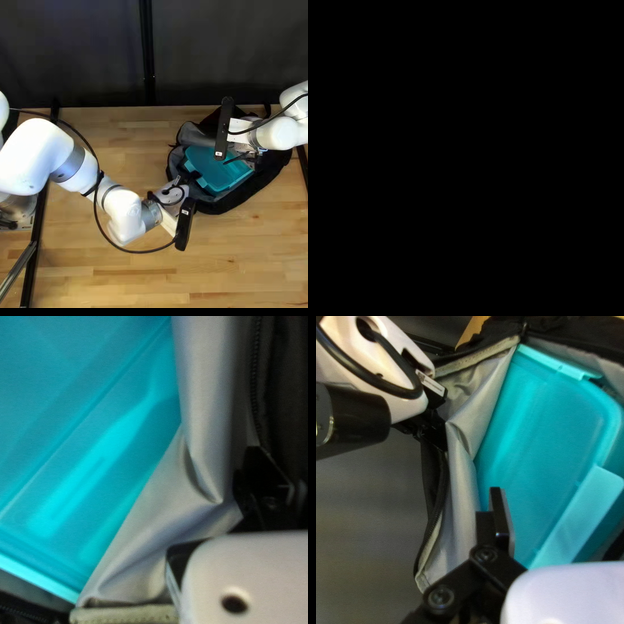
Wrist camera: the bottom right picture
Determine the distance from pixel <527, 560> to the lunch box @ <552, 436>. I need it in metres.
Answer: distance from pixel <527, 560> to the lunch box @ <552, 436> is roughly 0.103 m
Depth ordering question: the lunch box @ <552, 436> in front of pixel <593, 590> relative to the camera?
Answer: no
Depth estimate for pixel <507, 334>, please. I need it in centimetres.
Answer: Pixel <507, 334> has a depth from the camera of 28.9 cm.
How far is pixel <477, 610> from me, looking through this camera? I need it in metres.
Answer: Along the camera's viewing axis, pixel <477, 610> is 0.102 m out.
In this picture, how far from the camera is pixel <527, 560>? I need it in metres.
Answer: Pixel <527, 560> appears at a camera distance of 0.246 m.
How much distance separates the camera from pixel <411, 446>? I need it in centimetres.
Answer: Pixel <411, 446> appears at a camera distance of 75.0 cm.
